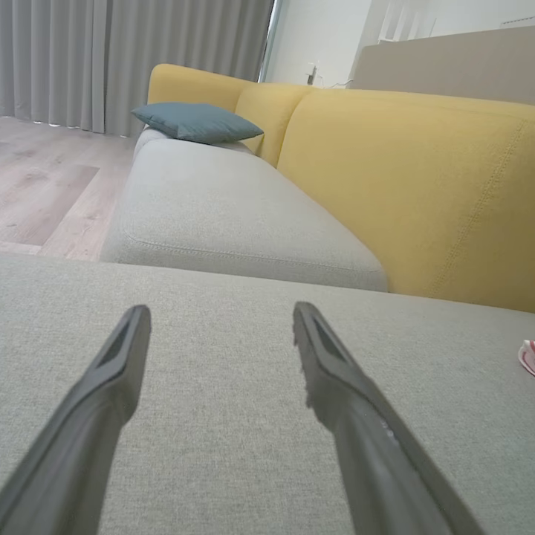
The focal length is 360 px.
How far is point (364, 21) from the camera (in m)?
1.608
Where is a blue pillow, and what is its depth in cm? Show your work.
Position in the image: (198, 121)
Edges: (131, 111), (263, 133)
Apparent span = √((263 - 131)² + (133 - 111)²) = 134 px
True span ≈ 66.4 cm
Distance from the camera = focal length × true span / apparent span = 360 × 66.4 / 134 = 178.4 cm
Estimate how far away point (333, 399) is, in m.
0.079
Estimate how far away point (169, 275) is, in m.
0.455
